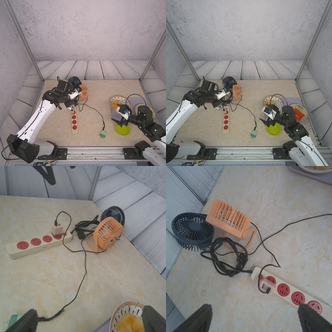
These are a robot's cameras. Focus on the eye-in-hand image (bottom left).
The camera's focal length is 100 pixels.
Taking the cream power strip at [36, 249] as the reference, pixel [34, 208] is farther away by 0.169 m.
When pixel [110, 214] and the pink adapter at [56, 230] are compared by camera distance, the farther is pixel [110, 214].
The distance from the camera to the orange desk fan at [108, 233] comes out to 0.401 m.
